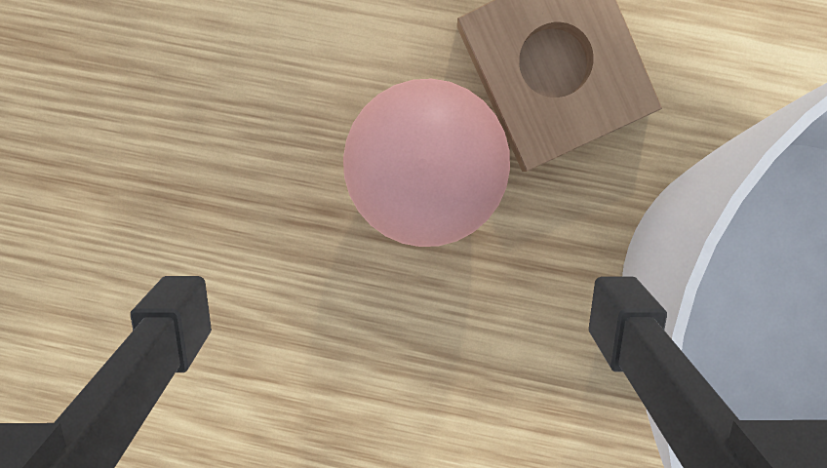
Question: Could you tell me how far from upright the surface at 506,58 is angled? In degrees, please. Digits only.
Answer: 90

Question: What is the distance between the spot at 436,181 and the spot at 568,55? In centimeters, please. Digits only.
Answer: 10

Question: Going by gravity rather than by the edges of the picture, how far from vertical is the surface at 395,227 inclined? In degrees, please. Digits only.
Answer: 37

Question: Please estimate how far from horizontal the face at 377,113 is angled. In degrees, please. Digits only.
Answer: 50

